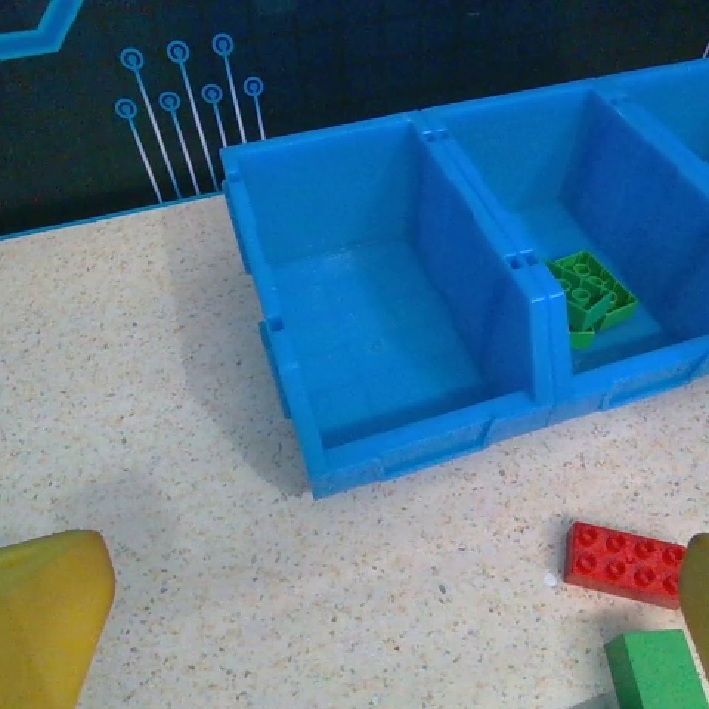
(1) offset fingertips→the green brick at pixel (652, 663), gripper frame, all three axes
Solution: right: 0.129 m; down: 0.192 m; forward: 0.116 m
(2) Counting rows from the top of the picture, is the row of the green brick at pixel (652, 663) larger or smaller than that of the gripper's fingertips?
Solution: larger
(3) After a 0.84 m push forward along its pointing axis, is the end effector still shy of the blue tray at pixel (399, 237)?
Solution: no
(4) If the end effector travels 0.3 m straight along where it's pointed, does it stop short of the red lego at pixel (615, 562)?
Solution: no
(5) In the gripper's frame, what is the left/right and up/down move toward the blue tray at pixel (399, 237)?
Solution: right: 0.004 m; down: 0.064 m
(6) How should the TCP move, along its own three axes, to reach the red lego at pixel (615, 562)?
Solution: right: 0.125 m; down: 0.177 m; forward: 0.167 m
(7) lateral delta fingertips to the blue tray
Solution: right: 0.004 m
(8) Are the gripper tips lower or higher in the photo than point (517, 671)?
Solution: higher
